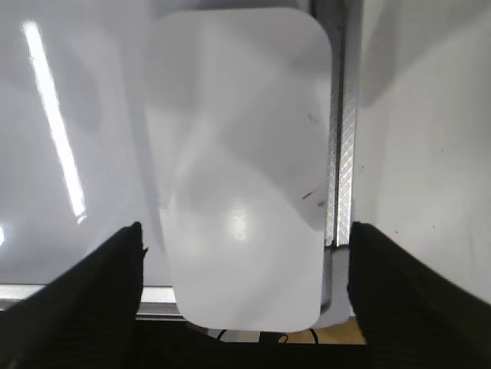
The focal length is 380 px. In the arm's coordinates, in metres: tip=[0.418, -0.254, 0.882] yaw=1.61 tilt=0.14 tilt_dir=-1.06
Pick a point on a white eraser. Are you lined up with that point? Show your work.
White eraser: at (241, 169)
Where the gripper would land: (248, 220)
Offset right in the picture ~ -0.003 m
Offset up in the picture ~ 0.019 m
Picture right, in the arm's axes = (cos(yaw), sin(yaw)) = (cos(1.61), sin(1.61)) = (-0.039, 0.999)
Picture up, in the arm's axes = (-sin(yaw), cos(yaw)) = (-0.999, -0.039)
Move = offset right * picture right + offset up * picture up = -0.003 * (-0.039, 0.999) + 0.019 * (-0.999, -0.039) = (-0.019, -0.004) m
Goal = tip + move = (0.418, -0.254) + (-0.019, -0.004) = (0.399, -0.258) m
Distance to move = sqrt((-0.019)**2 + (-0.004)**2) = 0.019 m
Lined up (within 0.02 m)? 0.019 < 0.02, so yes
